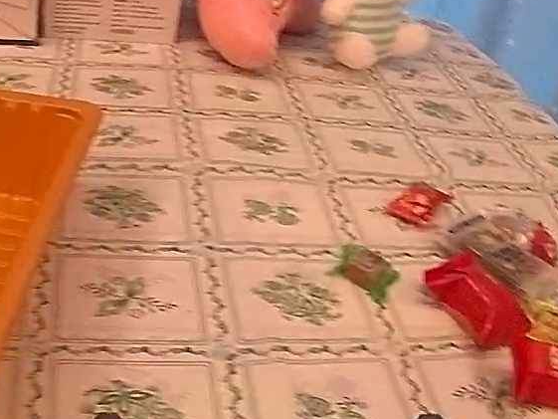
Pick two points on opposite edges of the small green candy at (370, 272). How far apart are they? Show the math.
Physical size ≈ 4.0 cm
Endpoints: (339, 250), (390, 287)
Apparent size = √((390 - 339)² + (287 - 250)²) = 63 px
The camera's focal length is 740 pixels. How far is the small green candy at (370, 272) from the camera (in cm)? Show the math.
Depth = focal length · physical size / apparent size = 740 · 4.0 / 63 = 47.0 cm
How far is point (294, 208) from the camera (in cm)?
51.7
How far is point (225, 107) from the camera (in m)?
0.612
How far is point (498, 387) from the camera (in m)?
0.409
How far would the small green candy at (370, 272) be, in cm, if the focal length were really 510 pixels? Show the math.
Depth = focal length · physical size / apparent size = 510 · 4.0 / 63 = 32.4 cm
